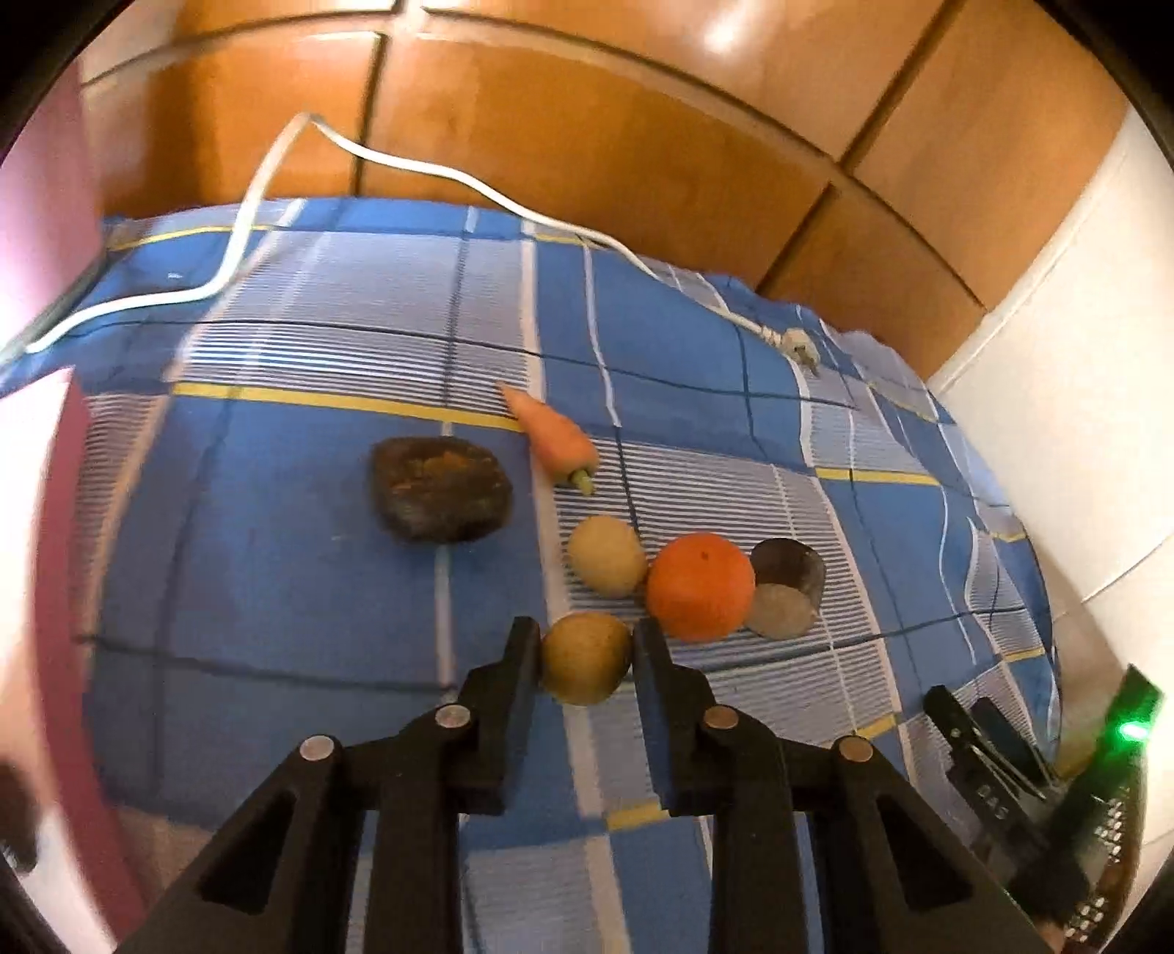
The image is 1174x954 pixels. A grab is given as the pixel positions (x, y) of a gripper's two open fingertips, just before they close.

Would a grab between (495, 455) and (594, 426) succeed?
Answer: Yes

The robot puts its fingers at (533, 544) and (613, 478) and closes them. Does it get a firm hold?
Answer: No

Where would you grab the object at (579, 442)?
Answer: [[506, 453], [588, 431]]

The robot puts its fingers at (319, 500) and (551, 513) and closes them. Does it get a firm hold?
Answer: Yes

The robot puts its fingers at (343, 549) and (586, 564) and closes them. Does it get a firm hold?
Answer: No

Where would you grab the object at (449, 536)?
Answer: [[337, 485], [535, 519]]

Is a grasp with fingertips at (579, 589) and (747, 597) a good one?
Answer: No

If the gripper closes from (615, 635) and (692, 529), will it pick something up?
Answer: Yes

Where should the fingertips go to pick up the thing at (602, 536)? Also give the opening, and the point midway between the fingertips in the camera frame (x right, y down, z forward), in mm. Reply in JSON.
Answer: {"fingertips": [[621, 636], [680, 528]], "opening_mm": 54, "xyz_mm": [25, 24, 159]}

